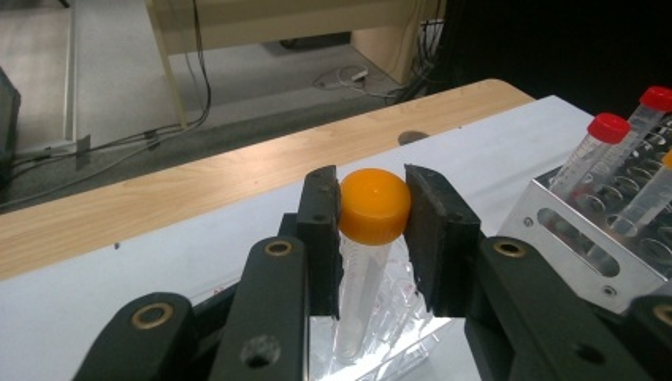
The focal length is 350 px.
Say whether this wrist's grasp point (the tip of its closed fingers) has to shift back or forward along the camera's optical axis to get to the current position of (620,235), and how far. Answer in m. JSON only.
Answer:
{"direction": "forward", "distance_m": 0.122}

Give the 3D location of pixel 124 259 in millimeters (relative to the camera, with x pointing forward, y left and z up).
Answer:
(281, 173, -57)

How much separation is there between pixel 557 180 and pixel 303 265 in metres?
0.27

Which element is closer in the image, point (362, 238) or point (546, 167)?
point (362, 238)

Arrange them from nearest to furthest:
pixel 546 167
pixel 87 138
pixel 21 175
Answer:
pixel 546 167, pixel 21 175, pixel 87 138

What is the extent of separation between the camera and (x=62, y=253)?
303mm

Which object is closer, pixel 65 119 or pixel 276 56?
pixel 65 119

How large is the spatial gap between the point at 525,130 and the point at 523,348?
0.46 metres

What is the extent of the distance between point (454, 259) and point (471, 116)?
476 millimetres

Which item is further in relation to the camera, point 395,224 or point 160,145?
point 160,145

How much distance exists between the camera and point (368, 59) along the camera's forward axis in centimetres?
214.6

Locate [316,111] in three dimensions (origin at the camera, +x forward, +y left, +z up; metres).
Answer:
(1.690, 0.095, 0.385)

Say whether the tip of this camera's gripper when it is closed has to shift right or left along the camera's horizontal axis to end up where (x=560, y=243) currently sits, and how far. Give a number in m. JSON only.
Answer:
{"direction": "right", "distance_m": 0.166}

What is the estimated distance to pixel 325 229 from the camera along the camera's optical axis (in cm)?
7.6

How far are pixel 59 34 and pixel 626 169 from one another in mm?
2886

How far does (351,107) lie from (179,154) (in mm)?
837

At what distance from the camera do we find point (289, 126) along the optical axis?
1.59 meters

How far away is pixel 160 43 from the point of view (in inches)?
49.57

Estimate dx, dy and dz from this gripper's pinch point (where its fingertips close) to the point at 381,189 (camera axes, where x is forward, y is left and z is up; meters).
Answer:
(-0.020, -0.002, 0.002)

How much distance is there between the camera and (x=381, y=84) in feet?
6.32

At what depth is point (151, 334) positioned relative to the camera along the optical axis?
54 millimetres

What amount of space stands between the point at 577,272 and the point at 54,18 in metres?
3.18

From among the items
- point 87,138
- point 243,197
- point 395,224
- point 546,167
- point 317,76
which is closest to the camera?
point 395,224

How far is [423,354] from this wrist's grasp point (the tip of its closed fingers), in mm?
179

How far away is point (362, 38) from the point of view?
2148 mm

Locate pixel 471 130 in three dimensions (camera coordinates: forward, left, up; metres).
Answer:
(0.440, -0.174, 0.076)

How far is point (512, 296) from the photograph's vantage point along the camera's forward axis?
58 millimetres
